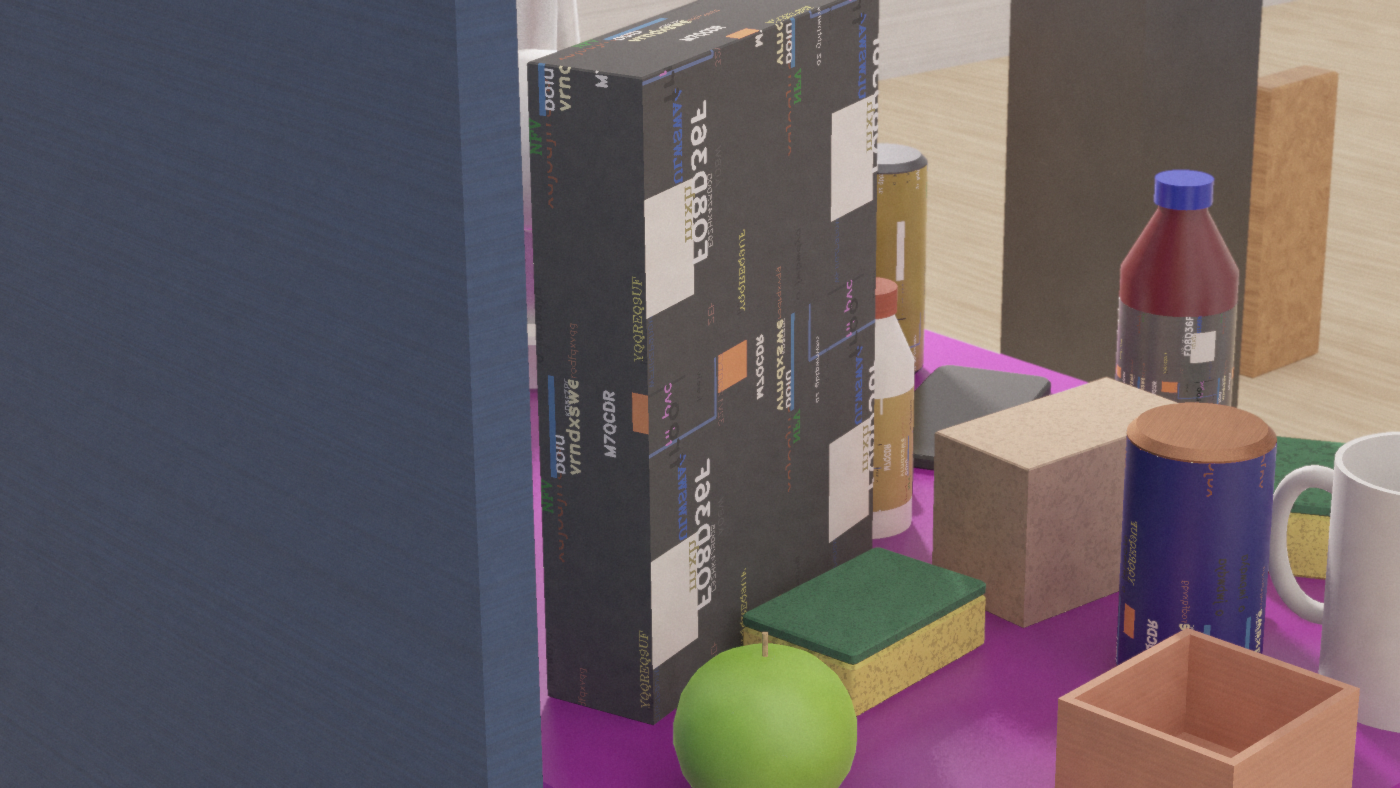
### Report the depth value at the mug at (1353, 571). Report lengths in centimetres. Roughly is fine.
120

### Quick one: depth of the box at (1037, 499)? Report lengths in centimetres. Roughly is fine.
129

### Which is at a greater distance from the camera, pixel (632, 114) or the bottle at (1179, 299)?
bottle at (1179, 299)

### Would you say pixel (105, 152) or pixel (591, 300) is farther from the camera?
pixel (591, 300)

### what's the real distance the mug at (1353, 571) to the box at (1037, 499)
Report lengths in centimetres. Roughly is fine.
16

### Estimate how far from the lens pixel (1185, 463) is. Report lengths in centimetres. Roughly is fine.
119

